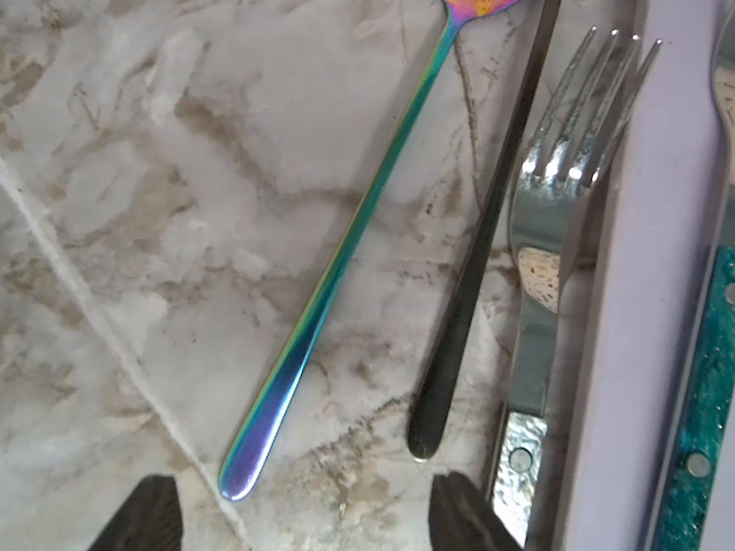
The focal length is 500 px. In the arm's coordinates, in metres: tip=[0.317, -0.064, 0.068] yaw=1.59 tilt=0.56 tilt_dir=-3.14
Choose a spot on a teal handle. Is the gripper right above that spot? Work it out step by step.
Teal handle: pixel (256, 435)
Spot straight below the gripper: (309, 411)
Offset right in the picture: about -0.016 m
Offset up in the picture: about -0.006 m
Picture right, in the arm's axes = (cos(yaw), sin(yaw)) = (cos(1.59), sin(1.59)) = (-0.019, 1.000)
Picture up, in the arm's axes = (-sin(yaw), cos(yaw)) = (-1.000, -0.019)
Move = offset right * picture right + offset up * picture up = -0.016 * (-0.019, 1.000) + (-0.006) * (-1.000, -0.019) = (0.006, -0.016) m
Target = tip + move = (0.317, -0.064) + (0.006, -0.016) = (0.323, -0.080) m
Distance to move = sqrt(0.006^2 + (-0.016)^2) = 0.017 m
Lined up (within 0.02 m)? 0.017 < 0.02, so yes
